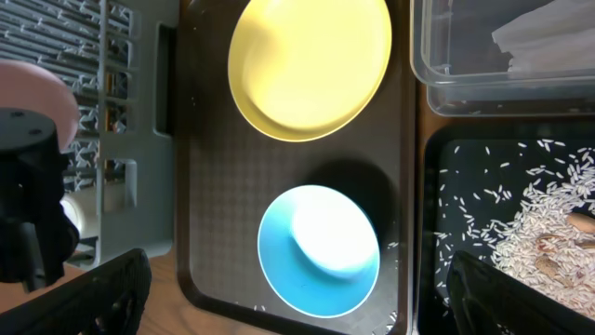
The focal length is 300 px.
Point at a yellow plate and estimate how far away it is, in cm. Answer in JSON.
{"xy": [310, 47], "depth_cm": 32.6}
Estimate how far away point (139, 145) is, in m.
0.381
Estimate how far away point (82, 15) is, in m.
0.413
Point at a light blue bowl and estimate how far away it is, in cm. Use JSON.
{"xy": [323, 289], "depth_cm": 30.4}
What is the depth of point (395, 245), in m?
0.286
